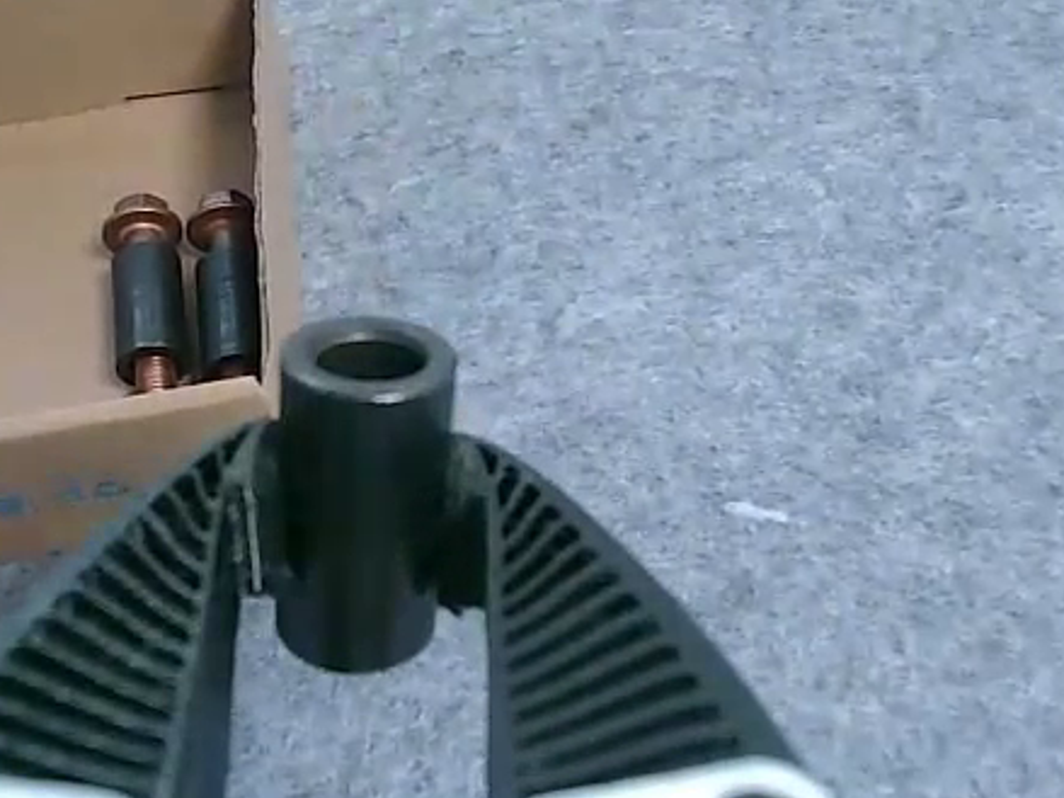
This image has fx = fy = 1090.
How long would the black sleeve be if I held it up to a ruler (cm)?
3.7 cm
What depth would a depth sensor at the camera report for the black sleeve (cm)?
10.0 cm
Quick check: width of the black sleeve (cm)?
1.6 cm
